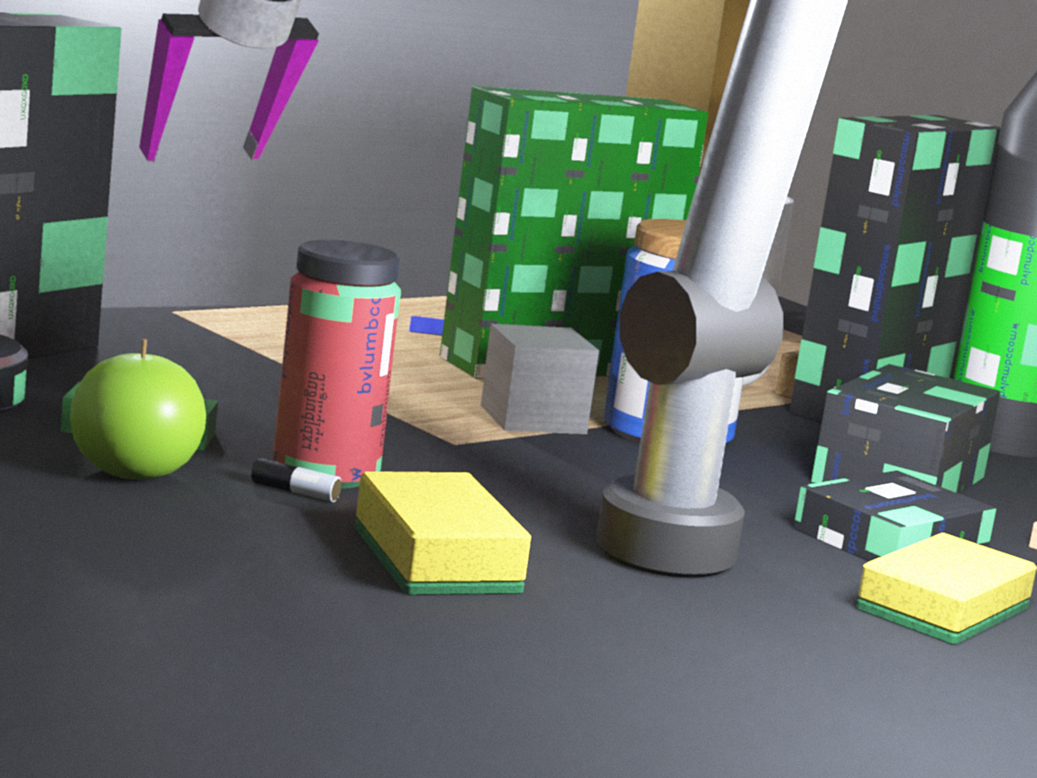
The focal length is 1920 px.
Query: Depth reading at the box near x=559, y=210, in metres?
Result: Around 1.37 m.
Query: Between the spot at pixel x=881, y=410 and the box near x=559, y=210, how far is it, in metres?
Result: Around 0.29 m.
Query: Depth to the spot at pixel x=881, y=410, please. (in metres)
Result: Around 1.20 m.
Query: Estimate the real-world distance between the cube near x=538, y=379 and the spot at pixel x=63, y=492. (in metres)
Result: Around 0.34 m.
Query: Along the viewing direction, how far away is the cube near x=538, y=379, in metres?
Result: Around 1.25 m.
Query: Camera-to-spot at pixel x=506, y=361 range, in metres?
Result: Around 1.26 m.
